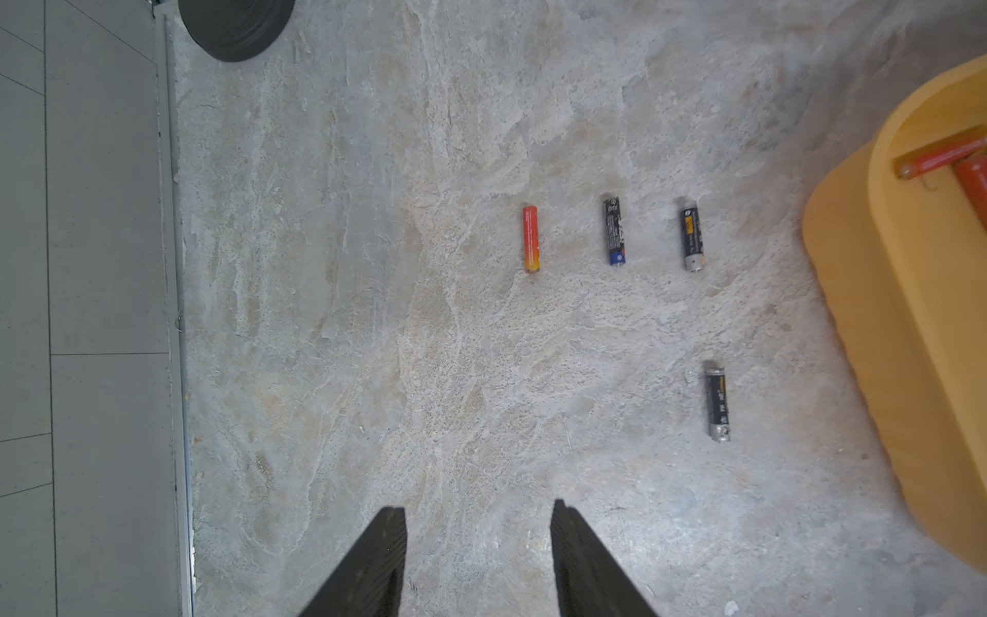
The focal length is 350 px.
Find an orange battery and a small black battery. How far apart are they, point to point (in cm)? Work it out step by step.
Orange battery: pixel (532, 255), depth ≈ 23.8 cm
Small black battery: pixel (611, 204), depth ≈ 22.9 cm
Offset in the image plane ≈ 6.0 cm
Depth offset = 23.8 − 22.9 = 0.9 cm
Straight-line distance = √(offset in the image plane² + depth offset²) = √(6.0² + 0.9²) = 6.1 cm
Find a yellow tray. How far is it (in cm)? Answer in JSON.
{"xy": [882, 296], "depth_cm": 16.9}
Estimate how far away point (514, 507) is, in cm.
24.1
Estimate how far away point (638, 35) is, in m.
0.24
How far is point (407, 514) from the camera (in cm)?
25.6
